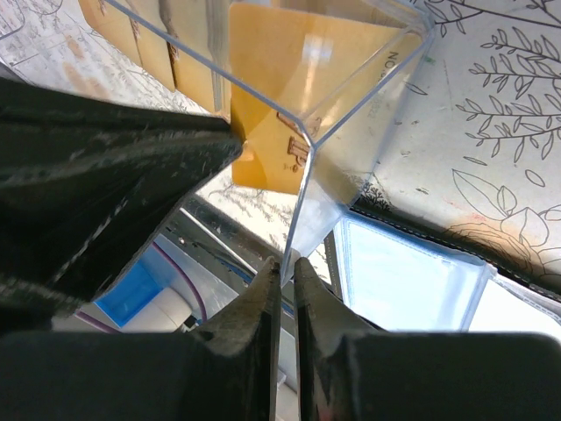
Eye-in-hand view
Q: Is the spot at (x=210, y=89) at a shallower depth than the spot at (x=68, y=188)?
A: no
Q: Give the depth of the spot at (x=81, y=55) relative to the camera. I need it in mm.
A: 301 millimetres
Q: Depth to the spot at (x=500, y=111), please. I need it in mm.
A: 113 millimetres
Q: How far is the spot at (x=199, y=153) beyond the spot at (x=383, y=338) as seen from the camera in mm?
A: 98 millimetres
